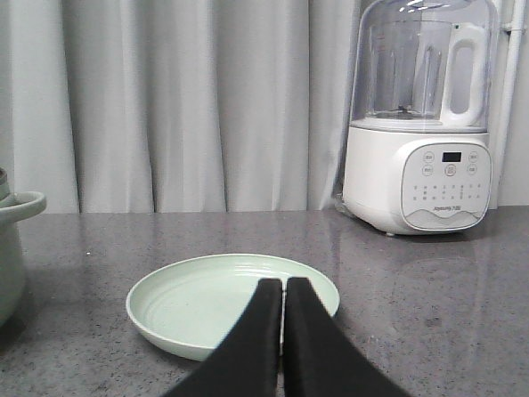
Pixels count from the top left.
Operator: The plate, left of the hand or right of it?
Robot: That's left.
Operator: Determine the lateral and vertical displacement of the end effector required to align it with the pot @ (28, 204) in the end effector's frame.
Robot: It's 19.7 centimeters to the left and 5.6 centimeters down.
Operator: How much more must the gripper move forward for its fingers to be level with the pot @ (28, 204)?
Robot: Estimated 22.2 centimeters.
